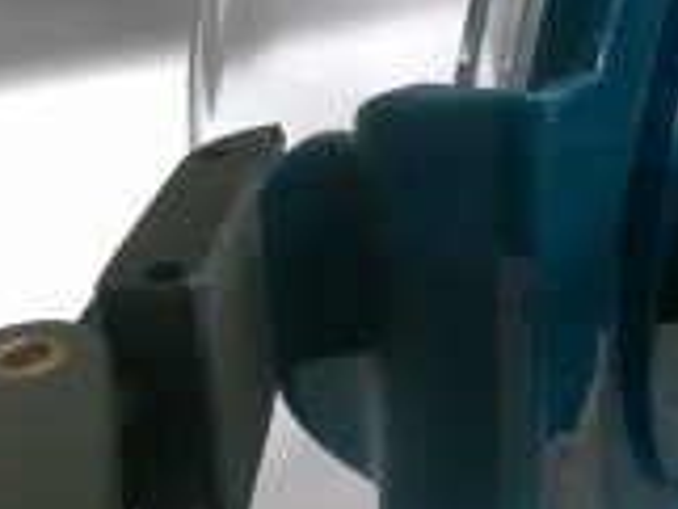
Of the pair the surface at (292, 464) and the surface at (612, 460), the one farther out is the surface at (292, 464).
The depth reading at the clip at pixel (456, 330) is 0.094m.
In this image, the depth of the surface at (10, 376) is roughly 0.078m.
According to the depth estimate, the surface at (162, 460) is 0.086m from the camera.
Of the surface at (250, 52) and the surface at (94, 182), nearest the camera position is the surface at (250, 52).
